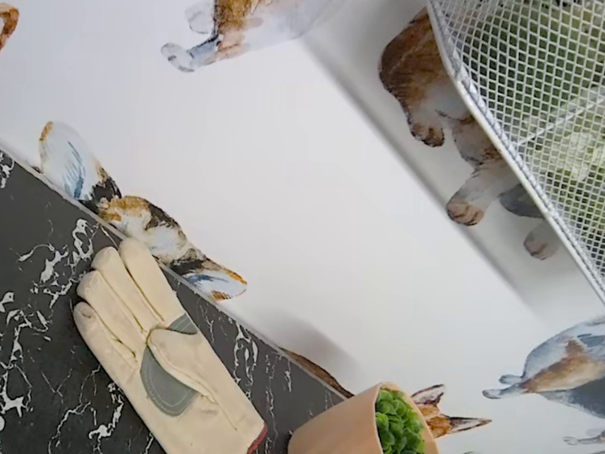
Along the optical axis, what's the offset from the surface at (81, 108) to the surface at (466, 206)? In millimetres, please. Digits only.
Answer:
124
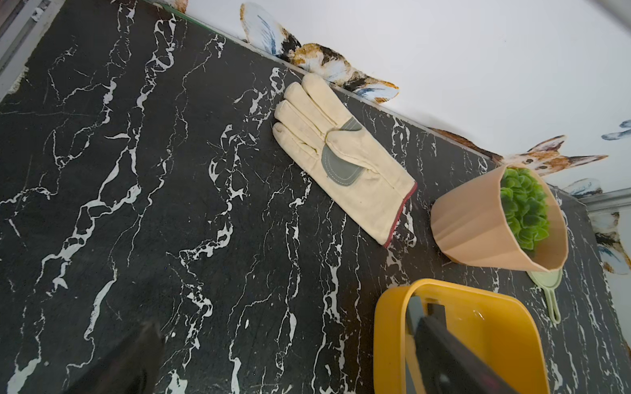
Along the optical axis, what's the offset from the surface at (466, 391) to the surface at (25, 295)? In millimetres, please. Digits only.
Answer:
138
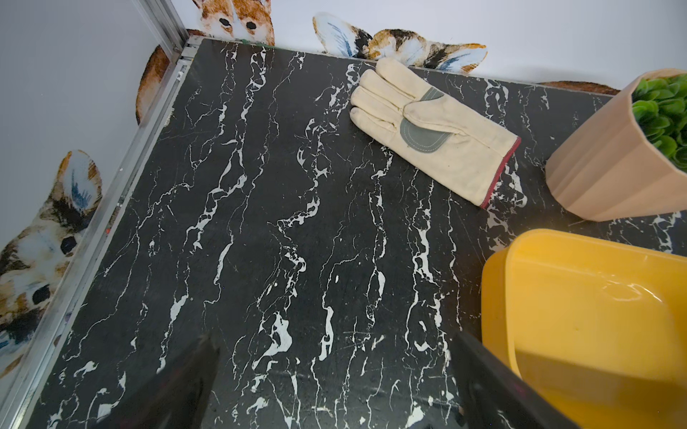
Along the optical axis, what's the offset from the surface at (339, 215) to the surface at (498, 104)? In millimetres, please. Digits only.
Answer:
69
